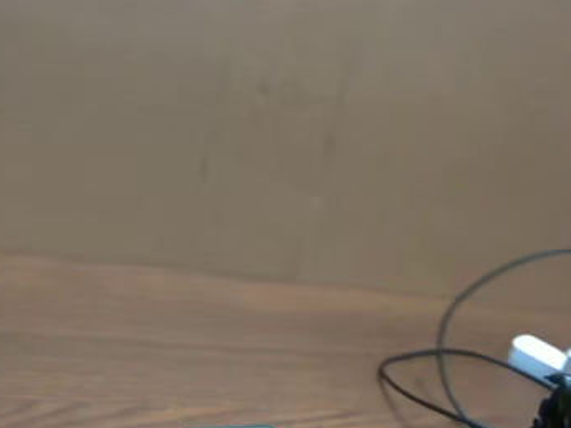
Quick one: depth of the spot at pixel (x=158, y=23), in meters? Estimated at 0.562 m.
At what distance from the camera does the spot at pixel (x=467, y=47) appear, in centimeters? About 68.7 cm from the camera.
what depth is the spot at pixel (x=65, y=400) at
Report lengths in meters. 0.387 m from the camera.
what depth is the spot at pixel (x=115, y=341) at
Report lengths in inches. The spot at pixel (x=115, y=341) sits about 18.7 in away.
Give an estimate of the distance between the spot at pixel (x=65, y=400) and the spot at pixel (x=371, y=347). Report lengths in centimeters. Looks like 33.1 cm.
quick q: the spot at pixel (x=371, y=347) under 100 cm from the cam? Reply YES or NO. YES
